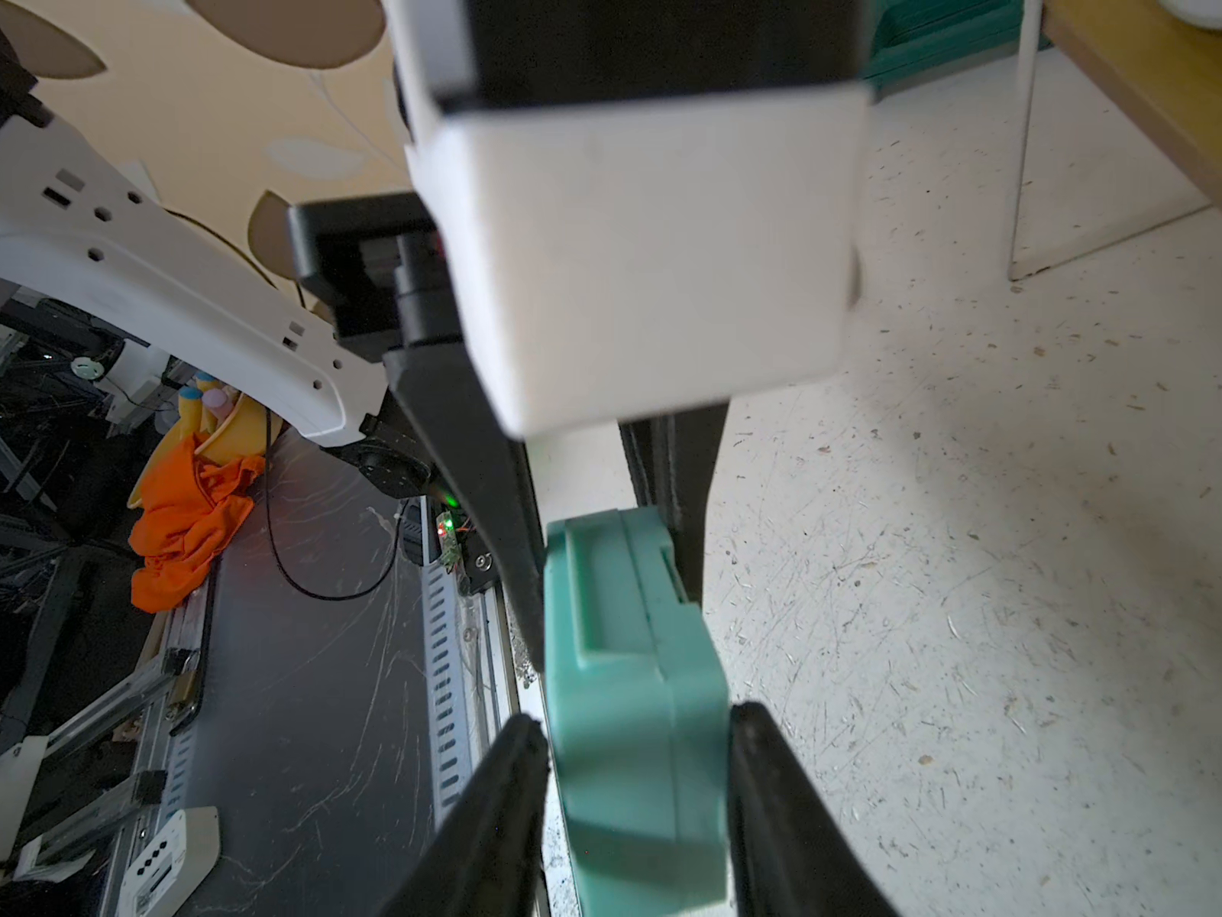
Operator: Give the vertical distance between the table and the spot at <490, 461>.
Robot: 25.3 cm
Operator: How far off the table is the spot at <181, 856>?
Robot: 2.2 cm
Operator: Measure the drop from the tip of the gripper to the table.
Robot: 22.9 cm
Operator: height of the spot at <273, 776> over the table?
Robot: 0.0 cm
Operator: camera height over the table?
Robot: 32.4 cm
